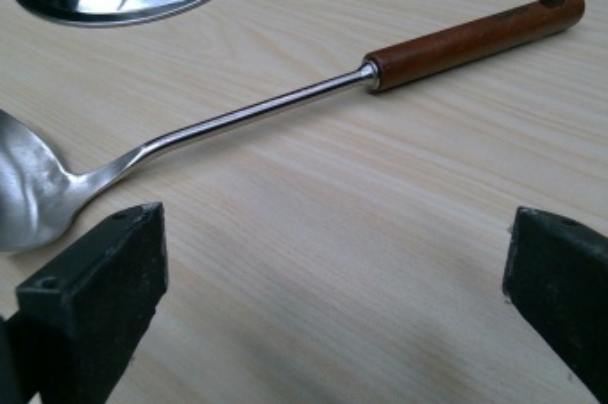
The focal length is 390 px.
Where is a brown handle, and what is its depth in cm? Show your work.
Pixel: (431, 52)
Opposite edges: (472, 22), (483, 56)
Span in the image = sqrt((483 - 472)**2 + (56 - 22)**2) = 36 px
Actual span ~ 1.6 cm
Distance = focal length * actual span / span in the image = 390 * 1.6 / 36 = 17.3 cm
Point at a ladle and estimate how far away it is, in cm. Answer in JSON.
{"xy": [2, 197], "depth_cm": 14.1}
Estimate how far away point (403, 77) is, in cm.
17.2
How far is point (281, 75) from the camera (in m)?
0.187
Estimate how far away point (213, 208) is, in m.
0.145
